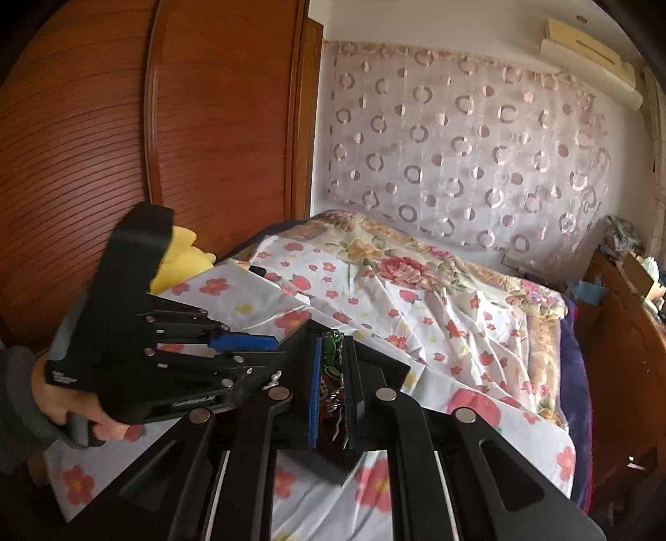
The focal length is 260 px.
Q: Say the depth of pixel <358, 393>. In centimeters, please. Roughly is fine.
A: 8 cm
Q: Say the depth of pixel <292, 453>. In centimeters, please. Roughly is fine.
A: 19 cm
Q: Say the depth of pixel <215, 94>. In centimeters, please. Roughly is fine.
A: 68 cm
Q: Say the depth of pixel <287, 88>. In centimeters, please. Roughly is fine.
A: 94 cm
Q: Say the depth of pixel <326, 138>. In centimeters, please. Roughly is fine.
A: 197 cm
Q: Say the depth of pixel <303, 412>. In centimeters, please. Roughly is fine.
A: 7 cm
